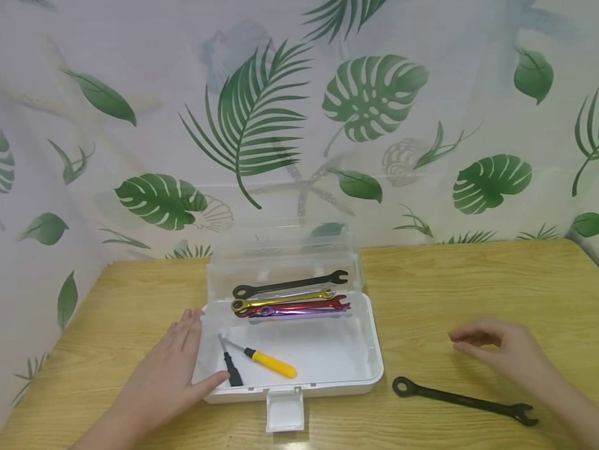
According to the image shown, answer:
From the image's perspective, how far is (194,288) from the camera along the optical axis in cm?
65.9

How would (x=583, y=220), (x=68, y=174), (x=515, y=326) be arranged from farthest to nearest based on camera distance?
(x=583, y=220), (x=68, y=174), (x=515, y=326)

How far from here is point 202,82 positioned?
441 millimetres

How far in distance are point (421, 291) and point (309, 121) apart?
15.23 inches

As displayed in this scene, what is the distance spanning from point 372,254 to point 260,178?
290 millimetres

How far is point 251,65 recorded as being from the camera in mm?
423

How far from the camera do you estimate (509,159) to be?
1.708 ft

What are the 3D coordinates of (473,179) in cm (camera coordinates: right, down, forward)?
(30.8, -9.0, 54.7)

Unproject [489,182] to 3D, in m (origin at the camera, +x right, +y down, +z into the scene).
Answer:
(0.341, -0.084, 0.554)

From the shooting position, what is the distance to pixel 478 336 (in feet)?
1.406

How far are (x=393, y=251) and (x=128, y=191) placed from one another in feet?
1.679

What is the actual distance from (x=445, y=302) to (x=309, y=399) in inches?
11.39

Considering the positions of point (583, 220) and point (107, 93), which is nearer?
point (107, 93)

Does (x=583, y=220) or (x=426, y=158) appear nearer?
(x=426, y=158)

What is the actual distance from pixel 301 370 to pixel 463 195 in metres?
0.432

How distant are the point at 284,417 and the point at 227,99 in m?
0.478

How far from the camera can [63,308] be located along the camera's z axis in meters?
0.597

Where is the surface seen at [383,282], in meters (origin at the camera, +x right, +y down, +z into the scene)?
(0.161, 0.121, 0.607)

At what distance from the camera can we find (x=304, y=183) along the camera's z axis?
1.854 ft

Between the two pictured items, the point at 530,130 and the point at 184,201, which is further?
the point at 184,201

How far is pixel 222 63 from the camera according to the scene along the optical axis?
42.5cm

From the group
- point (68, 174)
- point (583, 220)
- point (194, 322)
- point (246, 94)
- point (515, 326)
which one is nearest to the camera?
point (515, 326)

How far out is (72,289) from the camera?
1.985 feet
